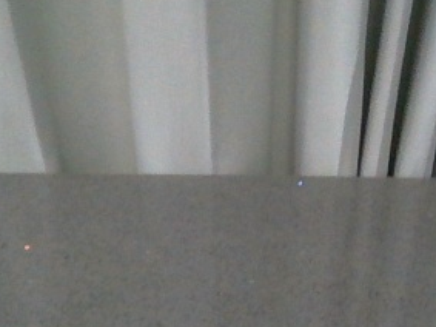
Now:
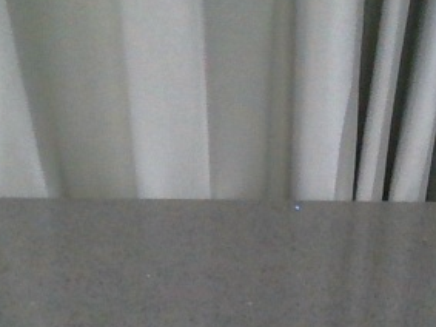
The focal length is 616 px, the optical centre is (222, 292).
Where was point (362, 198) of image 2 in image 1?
[367, 174]
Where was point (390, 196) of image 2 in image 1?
[395, 172]
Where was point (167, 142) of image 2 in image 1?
[167, 116]
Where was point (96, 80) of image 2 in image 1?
[94, 52]
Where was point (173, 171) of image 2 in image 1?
[173, 147]
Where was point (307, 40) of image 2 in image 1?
[311, 10]
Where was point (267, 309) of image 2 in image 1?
[269, 287]
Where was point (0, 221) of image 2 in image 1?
out of view
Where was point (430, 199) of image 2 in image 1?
out of view
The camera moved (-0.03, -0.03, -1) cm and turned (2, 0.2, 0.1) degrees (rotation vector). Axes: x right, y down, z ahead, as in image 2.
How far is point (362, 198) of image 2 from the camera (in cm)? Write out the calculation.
Match in image 1: (367, 174)
Lens distortion: small
With the camera's turn undone = (367, 174) rotated by (-2, -0.2, -0.1) degrees = (364, 196)
Shift in x = 364 - 362 = 2 px, too small to triangulate
Estimated depth ≈ 70.7 cm
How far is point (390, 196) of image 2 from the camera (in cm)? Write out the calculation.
Match in image 1: (395, 172)
Lens distortion: small
With the camera's turn undone = (395, 172) rotated by (-2, -0.2, -0.1) degrees = (391, 194)
Shift in y = 194 - 196 = -2 px, too small to triangulate
Estimated depth ≈ 71.0 cm
